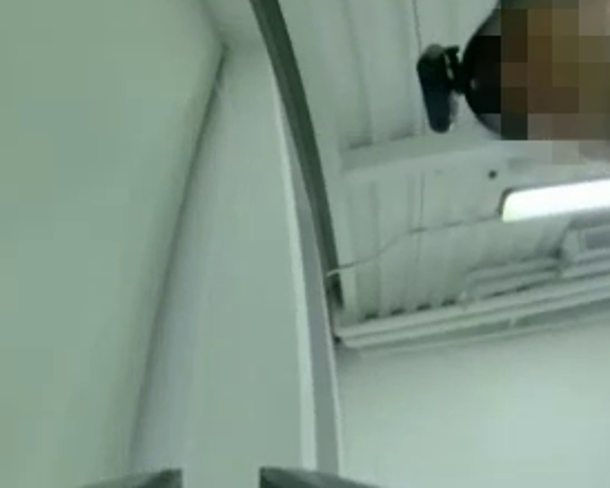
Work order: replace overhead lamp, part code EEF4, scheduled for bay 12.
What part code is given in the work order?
EEF4
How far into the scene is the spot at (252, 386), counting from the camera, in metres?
0.27 m
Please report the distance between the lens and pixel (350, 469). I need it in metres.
2.05 m
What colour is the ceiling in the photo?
White
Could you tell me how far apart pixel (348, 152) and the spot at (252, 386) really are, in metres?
1.65 m
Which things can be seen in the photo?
Walls, a ceiling, pipes, a light, part of a person's head, gripper tips
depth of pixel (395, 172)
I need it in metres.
1.74 m
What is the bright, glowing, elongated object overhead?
It is a ceiling light.
